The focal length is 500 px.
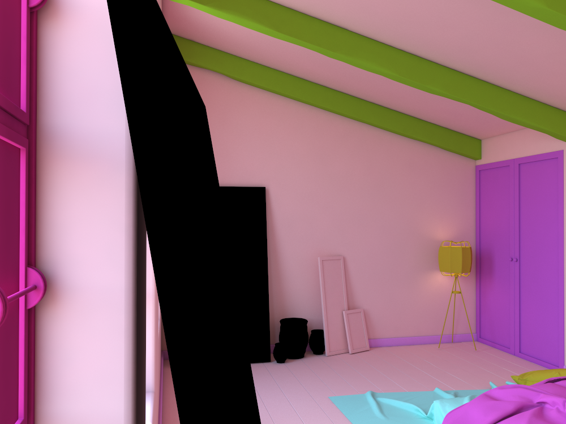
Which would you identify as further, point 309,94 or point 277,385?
point 309,94

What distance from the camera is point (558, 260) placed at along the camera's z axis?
5832 millimetres

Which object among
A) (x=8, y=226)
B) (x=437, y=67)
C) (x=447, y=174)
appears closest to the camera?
(x=8, y=226)

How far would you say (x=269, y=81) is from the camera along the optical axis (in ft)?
21.6

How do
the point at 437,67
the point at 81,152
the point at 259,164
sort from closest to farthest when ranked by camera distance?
the point at 81,152, the point at 437,67, the point at 259,164

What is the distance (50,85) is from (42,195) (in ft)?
0.76

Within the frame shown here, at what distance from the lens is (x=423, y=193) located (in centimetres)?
719

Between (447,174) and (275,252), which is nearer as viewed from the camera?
(275,252)

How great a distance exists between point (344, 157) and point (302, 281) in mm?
1804

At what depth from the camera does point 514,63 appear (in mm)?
4765

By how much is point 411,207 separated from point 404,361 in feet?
7.05

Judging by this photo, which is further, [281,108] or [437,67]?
[281,108]

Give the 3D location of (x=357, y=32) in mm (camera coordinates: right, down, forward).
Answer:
(743, -1778, 4980)

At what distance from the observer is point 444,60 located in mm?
5087

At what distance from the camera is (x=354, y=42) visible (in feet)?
16.4

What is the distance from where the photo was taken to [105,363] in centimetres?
106

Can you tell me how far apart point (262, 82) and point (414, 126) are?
2.22 m

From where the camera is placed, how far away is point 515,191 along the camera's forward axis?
6531 mm

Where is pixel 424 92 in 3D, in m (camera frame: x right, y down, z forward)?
(1.71, -1.44, 6.07)

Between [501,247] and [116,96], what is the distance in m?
6.68

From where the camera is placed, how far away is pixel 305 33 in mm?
4876

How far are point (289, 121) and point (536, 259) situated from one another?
3583 millimetres

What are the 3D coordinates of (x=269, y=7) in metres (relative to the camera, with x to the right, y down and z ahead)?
(-0.13, -1.96, 4.80)
